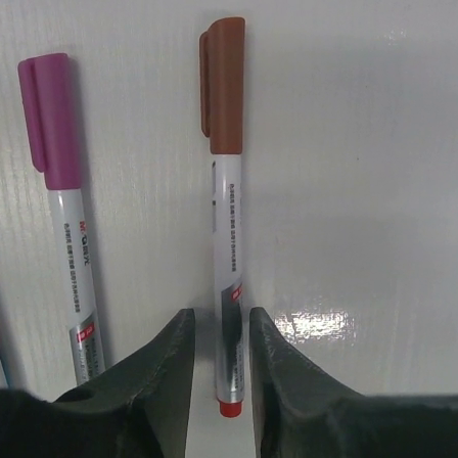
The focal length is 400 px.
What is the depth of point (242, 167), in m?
0.14
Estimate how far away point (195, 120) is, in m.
0.14
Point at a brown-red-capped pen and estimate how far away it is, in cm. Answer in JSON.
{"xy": [222, 41], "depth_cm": 12.3}
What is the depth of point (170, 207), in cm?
14.1
